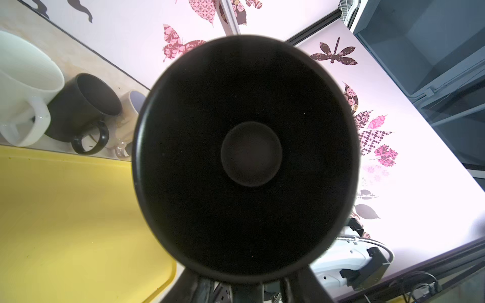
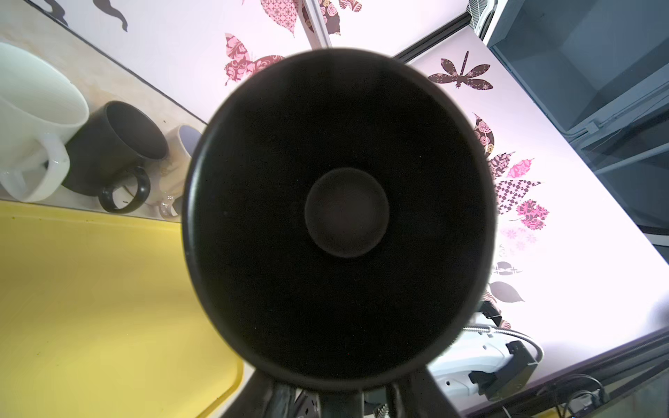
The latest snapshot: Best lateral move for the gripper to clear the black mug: right.
